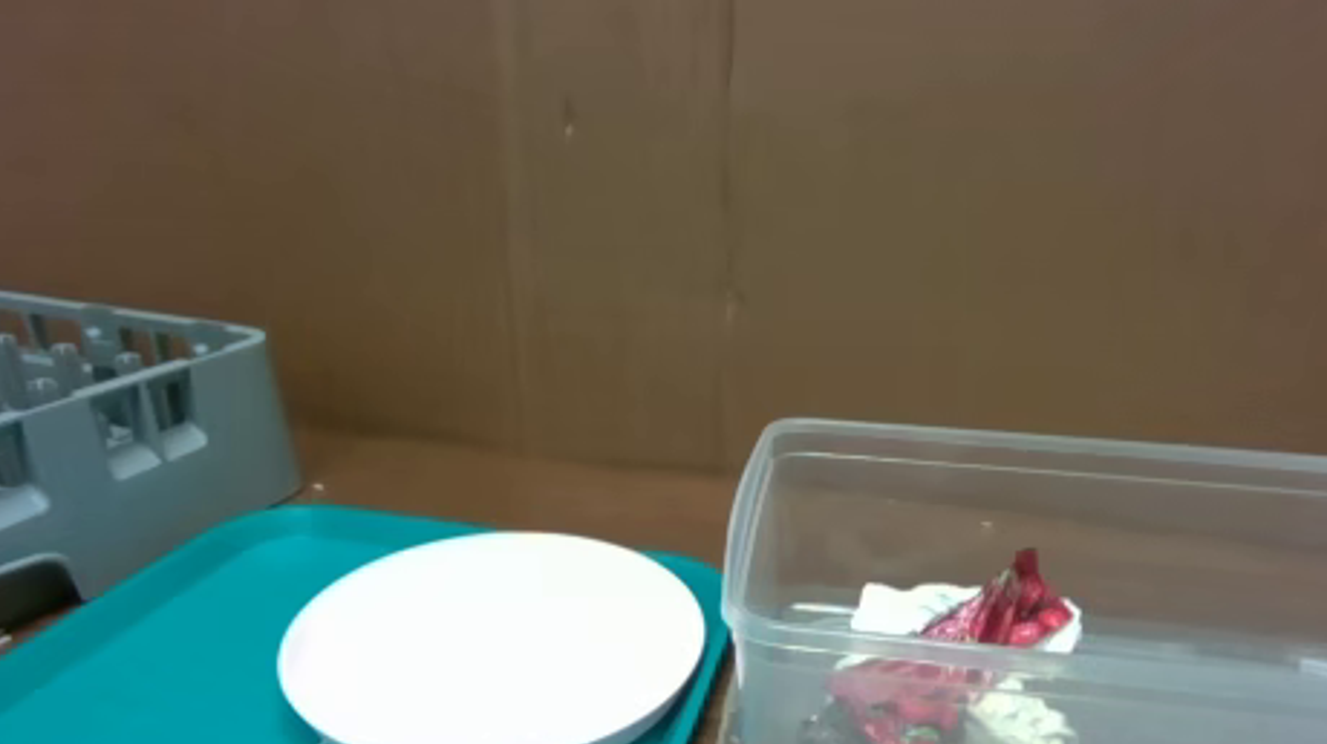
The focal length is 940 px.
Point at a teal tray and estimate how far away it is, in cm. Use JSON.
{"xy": [128, 728], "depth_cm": 38.3}
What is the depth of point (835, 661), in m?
0.29
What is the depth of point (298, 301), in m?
0.68
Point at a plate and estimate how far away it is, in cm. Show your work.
Position in the image: (491, 656)
Endpoints: (278, 660), (696, 660)
Apparent size = 696 - 278 = 418 px
Real size ≈ 17.7 cm
Distance from the camera = focal length * real size / apparent size = 940 * 17.7 / 418 = 39.8 cm
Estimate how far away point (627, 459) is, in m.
0.67
